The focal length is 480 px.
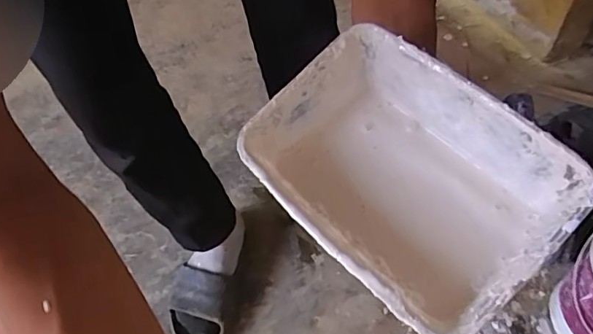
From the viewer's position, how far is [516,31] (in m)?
1.157

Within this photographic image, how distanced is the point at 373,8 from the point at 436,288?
21.1 cm

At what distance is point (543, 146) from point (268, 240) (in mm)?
699

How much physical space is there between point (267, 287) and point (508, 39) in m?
0.845

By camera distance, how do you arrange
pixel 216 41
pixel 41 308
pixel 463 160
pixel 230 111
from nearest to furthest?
pixel 41 308 → pixel 463 160 → pixel 230 111 → pixel 216 41

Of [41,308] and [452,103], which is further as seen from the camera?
[452,103]

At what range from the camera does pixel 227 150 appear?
1.039 meters

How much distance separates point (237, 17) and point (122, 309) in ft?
3.757

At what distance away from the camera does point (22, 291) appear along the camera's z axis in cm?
25.2

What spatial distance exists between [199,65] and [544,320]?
92.4cm

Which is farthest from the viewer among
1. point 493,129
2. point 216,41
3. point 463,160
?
point 216,41

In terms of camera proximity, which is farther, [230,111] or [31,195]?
[230,111]

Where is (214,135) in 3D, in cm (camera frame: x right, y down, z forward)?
(-18.3, -7.0, 106.8)

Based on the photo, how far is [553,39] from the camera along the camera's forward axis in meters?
1.062

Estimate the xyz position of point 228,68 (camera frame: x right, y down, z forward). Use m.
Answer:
(-0.169, -0.244, 1.201)

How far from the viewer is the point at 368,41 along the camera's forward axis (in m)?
0.313

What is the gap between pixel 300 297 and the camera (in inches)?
32.81

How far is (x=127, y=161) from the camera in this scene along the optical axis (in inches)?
23.30

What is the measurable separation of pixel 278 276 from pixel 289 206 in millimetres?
611

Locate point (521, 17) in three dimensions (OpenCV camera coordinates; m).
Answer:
(0.512, -0.341, 1.118)

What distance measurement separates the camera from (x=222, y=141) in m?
1.059

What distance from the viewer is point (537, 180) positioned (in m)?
0.275

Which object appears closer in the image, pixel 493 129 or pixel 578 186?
pixel 578 186
